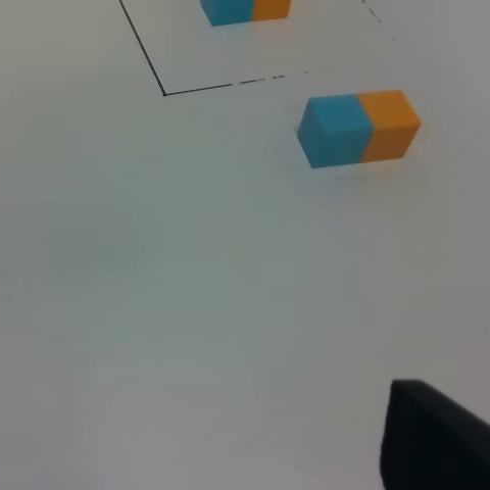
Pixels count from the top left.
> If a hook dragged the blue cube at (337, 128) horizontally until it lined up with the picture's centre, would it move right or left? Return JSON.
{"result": "left"}
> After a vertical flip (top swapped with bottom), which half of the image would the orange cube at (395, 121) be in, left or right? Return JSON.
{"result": "right"}
